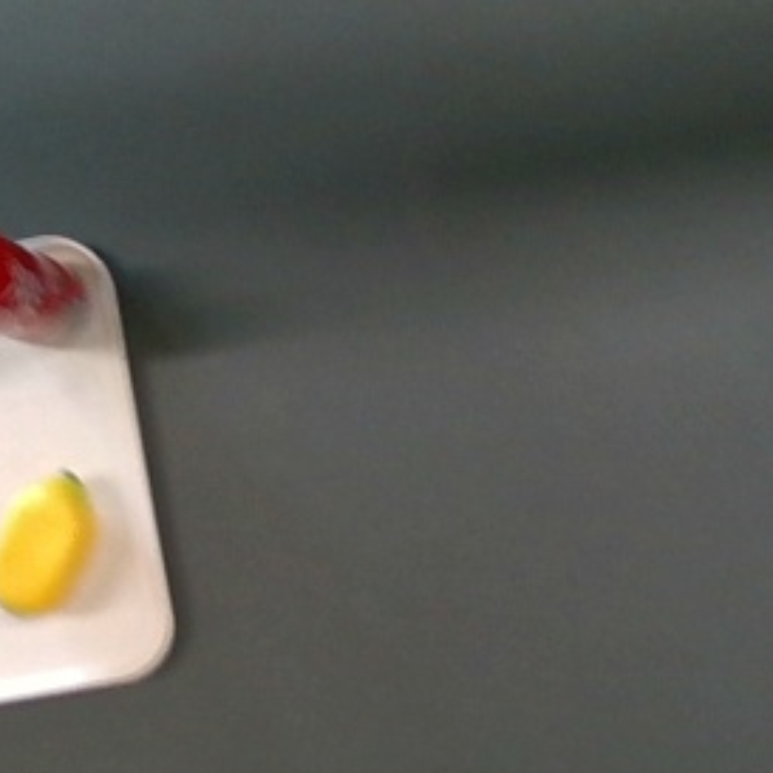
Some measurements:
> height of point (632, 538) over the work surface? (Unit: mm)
Its height is 0 mm.
